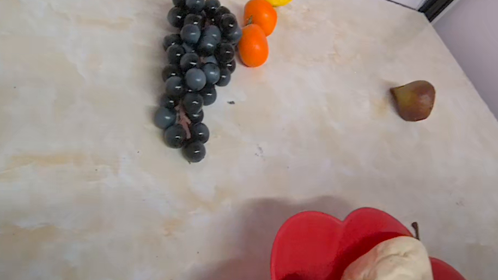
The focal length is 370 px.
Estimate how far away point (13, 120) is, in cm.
26.2
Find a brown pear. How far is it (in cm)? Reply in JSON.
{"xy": [415, 96], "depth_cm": 48.9}
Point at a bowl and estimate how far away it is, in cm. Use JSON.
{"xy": [317, 243], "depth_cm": 28.2}
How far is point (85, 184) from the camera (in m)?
0.261
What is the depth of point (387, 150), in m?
0.458
